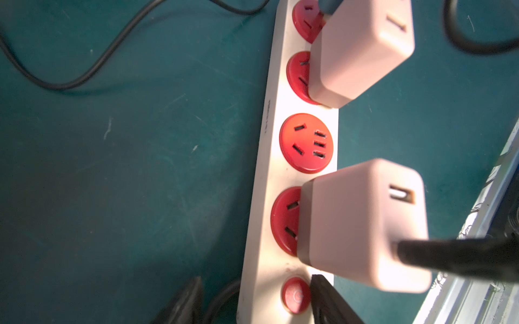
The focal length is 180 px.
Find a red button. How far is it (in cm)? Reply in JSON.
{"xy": [296, 289], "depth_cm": 8.9}
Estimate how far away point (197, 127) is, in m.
0.125
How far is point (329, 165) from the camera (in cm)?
10.8
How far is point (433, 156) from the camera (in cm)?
18.5
